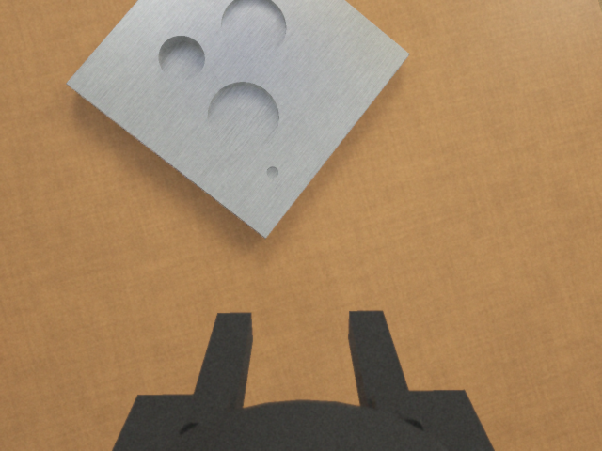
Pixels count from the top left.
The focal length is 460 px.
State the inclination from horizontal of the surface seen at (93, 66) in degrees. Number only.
0

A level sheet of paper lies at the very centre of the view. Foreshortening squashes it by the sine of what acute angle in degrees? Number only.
84

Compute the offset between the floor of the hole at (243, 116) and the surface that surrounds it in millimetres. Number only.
6

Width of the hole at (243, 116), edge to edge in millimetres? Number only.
44

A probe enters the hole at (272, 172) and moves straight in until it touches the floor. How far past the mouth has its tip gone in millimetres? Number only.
3

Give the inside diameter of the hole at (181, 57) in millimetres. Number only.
28

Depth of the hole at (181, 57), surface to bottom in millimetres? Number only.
9

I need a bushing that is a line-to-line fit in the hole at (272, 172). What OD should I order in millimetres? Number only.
7

